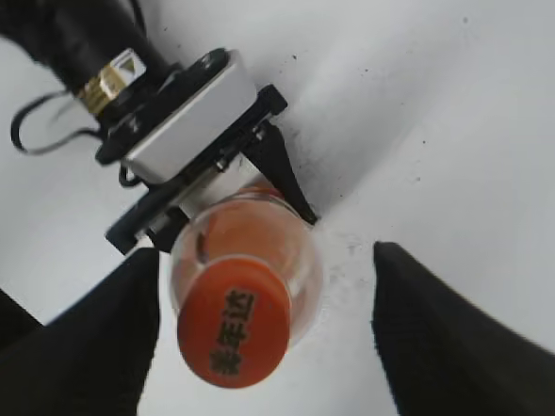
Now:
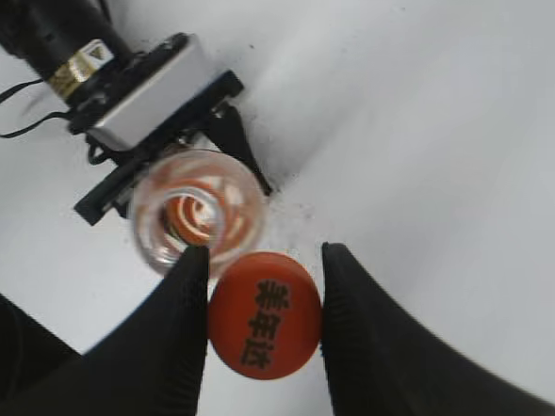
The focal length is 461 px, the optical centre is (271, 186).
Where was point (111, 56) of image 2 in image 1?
[144, 69]
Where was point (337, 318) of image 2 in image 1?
on the gripper
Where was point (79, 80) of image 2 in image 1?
[110, 97]
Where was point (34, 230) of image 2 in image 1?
[59, 248]
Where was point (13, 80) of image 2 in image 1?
[38, 86]
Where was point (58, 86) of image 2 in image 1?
[88, 101]
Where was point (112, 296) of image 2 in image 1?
hidden
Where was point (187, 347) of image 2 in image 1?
on the gripper
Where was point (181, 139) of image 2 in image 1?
[219, 163]
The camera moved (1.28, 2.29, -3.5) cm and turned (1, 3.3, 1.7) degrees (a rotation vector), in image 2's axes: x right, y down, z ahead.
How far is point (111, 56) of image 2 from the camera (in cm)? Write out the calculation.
Match in image 1: (144, 69)
Lens distortion: small
Corrected for the turn = (144, 69) rotated by (-1, -3.3, -1.7) degrees = (112, 80)
Parallax in y = 80 - 56 = 24 px
Pixels from centre = 80 - 186 = -106 px
Depth = (focal length * move down - pixels from centre * move ahead) / parallax = (461 * 2.29 - (-106) * (-3.5)) / 24 = (1055.69 - 371) / 24 = 684.69 / 24 = 28.5 cm
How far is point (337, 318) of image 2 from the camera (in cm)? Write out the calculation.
Match in image 1: it moves with the camera, so can't triangulate
Depth by eye ~ 9.5 cm
